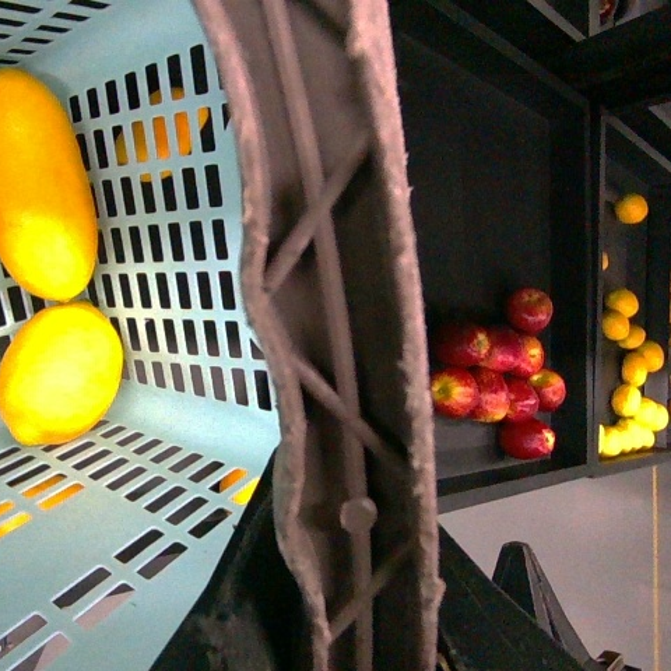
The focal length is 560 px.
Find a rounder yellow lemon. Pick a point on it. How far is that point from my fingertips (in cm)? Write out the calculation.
Where the fingertips would meet: at (324, 444), depth ≈ 10.2 cm
Rounder yellow lemon: at (59, 369), depth ≈ 28.0 cm
Ahead = object depth − fingertip depth = 28.0 − 10.2 = 17.8 cm
Right of the fingertips ≈ -11.5 cm
Down from the fingertips ≈ -0.5 cm
Straight-line distance = √(ahead² + right² + down²) = √(17.8² + (-11.5)² + (-0.5)²) = 21.2 cm
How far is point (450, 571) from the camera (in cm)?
7.3
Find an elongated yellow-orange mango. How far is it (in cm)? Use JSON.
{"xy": [32, 182], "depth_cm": 25.6}
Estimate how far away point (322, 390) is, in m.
0.067
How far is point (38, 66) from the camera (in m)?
0.273
